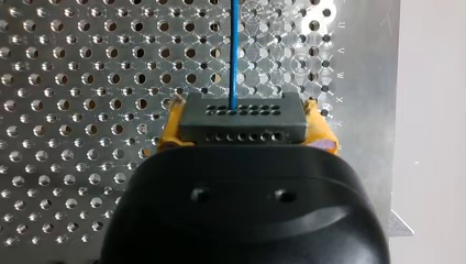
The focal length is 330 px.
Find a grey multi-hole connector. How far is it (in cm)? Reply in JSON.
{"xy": [266, 121], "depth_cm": 11.0}
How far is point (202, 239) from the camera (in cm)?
6.3
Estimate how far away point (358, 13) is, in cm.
26.8
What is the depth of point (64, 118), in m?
0.261
